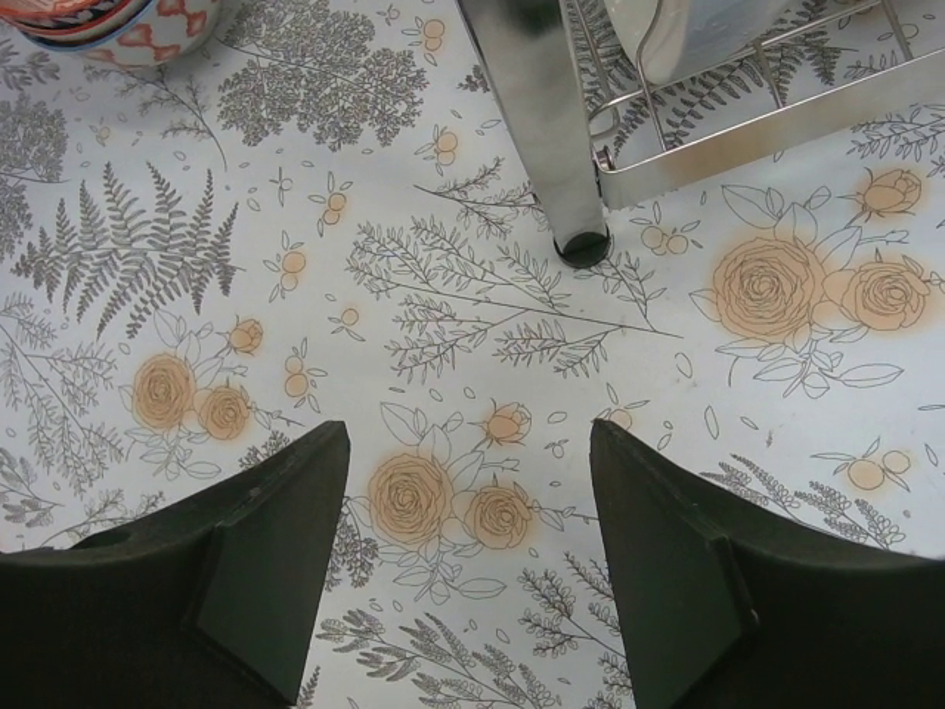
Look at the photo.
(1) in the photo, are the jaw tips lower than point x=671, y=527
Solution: Nope.
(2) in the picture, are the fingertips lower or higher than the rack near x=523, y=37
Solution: The fingertips are lower in the picture.
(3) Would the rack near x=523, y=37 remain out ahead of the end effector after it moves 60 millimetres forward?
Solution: nope
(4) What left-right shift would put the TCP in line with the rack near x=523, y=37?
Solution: Probably 1.1 centimetres right.
